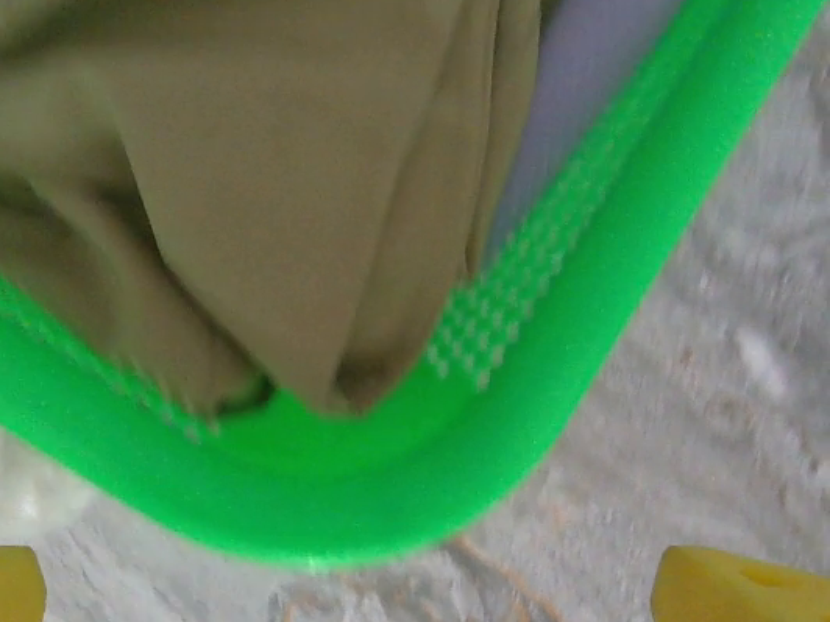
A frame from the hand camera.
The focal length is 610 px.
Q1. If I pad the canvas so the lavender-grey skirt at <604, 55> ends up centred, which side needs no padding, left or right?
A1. left

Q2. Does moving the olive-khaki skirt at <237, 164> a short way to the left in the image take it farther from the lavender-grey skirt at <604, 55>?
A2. yes

